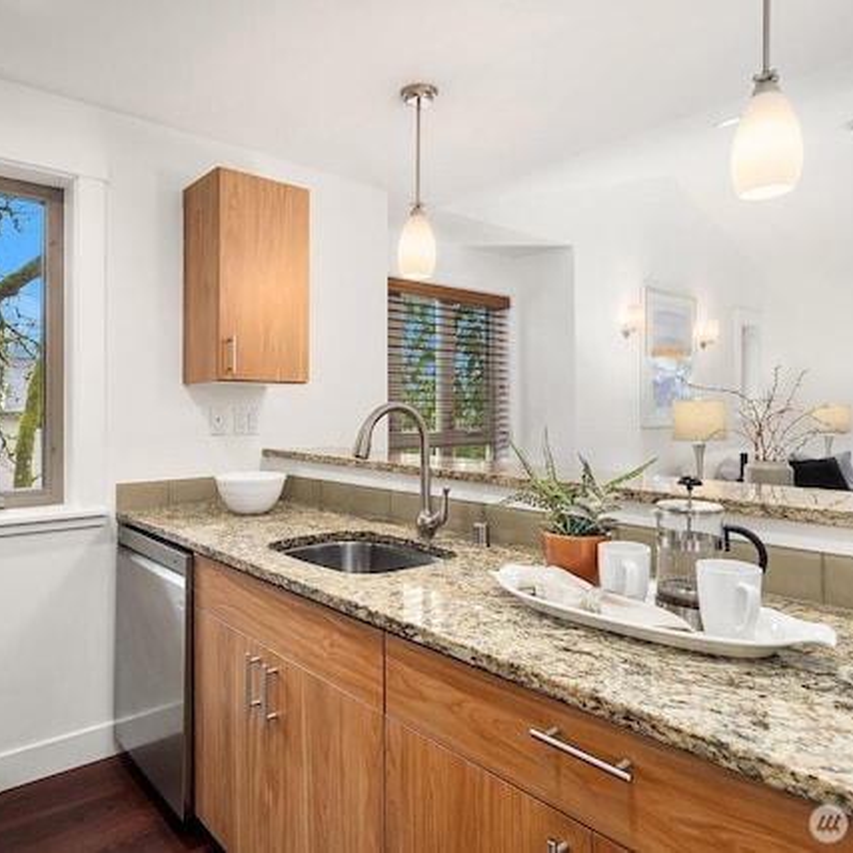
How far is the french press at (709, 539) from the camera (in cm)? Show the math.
Edges: (679, 479), (768, 565)
True span ≈ 21.8 cm
Span in pixels = √((768 − 679)² + (565 − 479)²) = 124 px
Focal length ≈ 640 px
Distance from the camera = focal length × true span ÷ span in pixels = 640 × 21.8 ÷ 124 = 112.5 cm
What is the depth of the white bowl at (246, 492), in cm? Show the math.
Edges: (214, 481), (286, 481)
True span ≈ 25.5 cm
Span in pixels = 286 − 214 = 72 px
Distance from the camera = focal length × true span ÷ span in pixels = 640 × 25.5 ÷ 72 = 226.7 cm
